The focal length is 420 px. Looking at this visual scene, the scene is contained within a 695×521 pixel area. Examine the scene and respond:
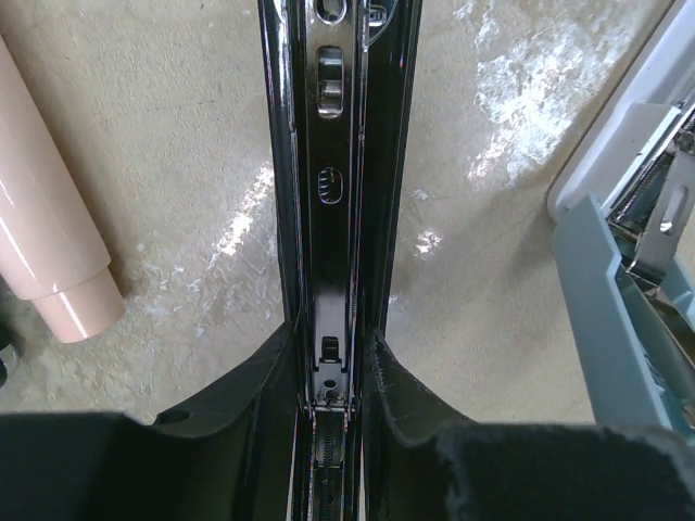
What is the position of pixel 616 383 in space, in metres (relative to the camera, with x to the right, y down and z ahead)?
(0.057, 0.026, 0.090)

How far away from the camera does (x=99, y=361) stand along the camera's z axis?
182mm

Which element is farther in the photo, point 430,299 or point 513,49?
point 430,299

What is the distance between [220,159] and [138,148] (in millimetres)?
29

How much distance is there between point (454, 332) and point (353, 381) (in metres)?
0.059

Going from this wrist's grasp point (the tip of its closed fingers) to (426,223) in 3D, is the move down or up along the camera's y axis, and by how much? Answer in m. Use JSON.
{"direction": "up", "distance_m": 0.039}

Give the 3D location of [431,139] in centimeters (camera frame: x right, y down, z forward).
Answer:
(2.6, -4.3, 14.5)

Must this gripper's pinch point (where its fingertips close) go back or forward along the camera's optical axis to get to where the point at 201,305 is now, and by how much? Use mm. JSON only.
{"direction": "forward", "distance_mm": 22}

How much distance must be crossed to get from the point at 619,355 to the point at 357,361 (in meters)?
0.069

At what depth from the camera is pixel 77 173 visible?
150 mm

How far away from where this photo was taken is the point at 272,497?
8.6 cm

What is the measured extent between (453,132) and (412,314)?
2.79 inches

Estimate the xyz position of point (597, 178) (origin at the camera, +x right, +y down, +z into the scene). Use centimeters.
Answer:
(7.6, -2.7, 13.2)

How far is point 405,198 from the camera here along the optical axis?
153 mm

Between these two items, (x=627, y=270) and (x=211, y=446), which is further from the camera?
(x=627, y=270)

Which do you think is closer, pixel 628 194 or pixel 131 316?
pixel 628 194

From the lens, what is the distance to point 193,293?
0.552ft

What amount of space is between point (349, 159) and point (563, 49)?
0.295 feet

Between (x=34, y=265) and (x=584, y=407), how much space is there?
0.726ft

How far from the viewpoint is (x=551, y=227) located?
0.156 metres

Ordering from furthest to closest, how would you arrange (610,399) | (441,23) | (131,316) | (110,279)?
(131,316) > (110,279) > (441,23) > (610,399)

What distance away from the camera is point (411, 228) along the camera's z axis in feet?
0.515

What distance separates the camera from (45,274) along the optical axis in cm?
13.5

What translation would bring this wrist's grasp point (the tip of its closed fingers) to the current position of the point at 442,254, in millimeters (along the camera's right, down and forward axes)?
(42, -28, 12)

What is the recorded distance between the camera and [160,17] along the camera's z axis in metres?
0.132

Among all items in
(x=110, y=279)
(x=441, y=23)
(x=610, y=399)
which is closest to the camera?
(x=610, y=399)

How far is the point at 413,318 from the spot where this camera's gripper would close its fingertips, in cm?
3.9
